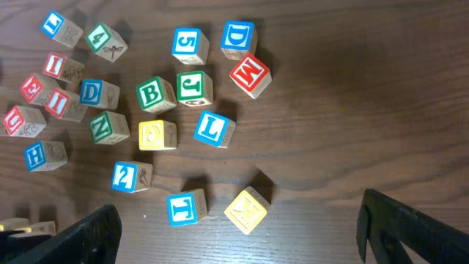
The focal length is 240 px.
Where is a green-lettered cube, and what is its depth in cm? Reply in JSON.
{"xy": [194, 81], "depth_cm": 24.8}
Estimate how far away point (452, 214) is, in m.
0.207
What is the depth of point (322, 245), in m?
0.229
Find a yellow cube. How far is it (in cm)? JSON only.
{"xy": [246, 211], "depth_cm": 22.0}
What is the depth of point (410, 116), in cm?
22.3
